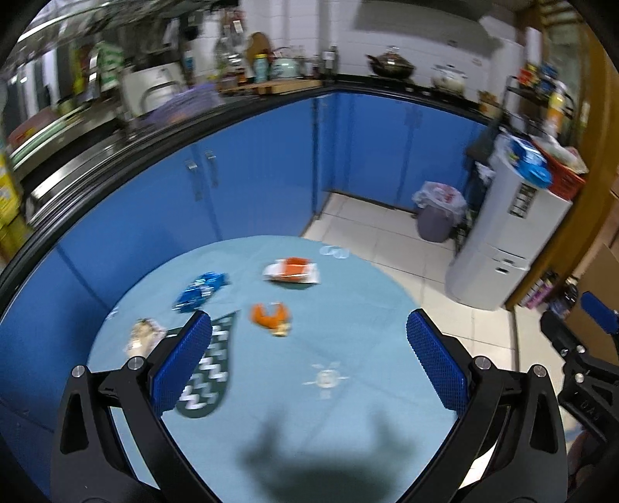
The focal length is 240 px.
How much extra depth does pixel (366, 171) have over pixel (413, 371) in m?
1.223
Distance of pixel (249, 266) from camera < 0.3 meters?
No.
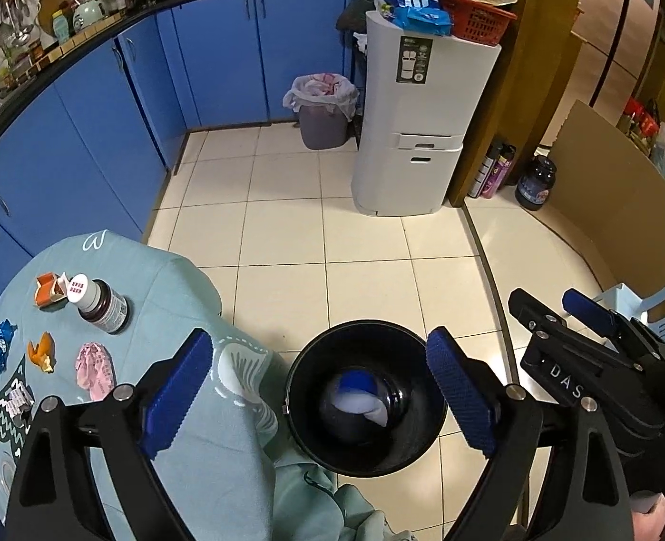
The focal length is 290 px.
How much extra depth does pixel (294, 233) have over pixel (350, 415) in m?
0.497
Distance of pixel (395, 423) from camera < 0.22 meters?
No.
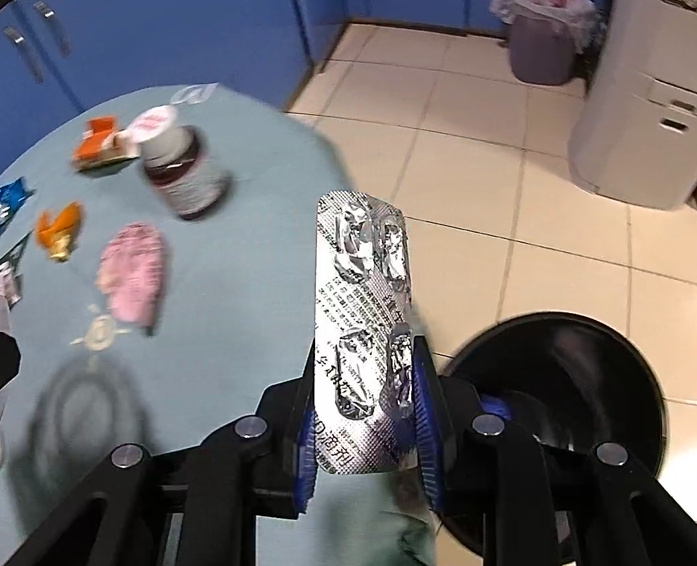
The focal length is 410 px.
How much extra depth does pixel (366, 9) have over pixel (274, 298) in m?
1.076
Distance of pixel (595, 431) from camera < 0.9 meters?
Yes.
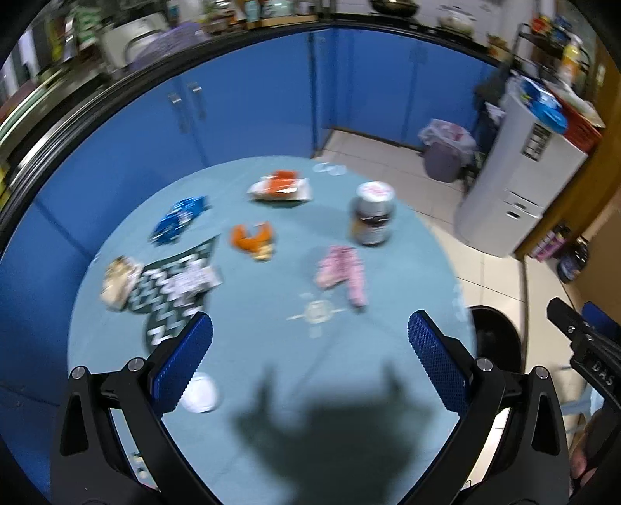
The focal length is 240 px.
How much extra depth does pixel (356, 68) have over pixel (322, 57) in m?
0.182
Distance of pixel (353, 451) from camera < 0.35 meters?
Yes.
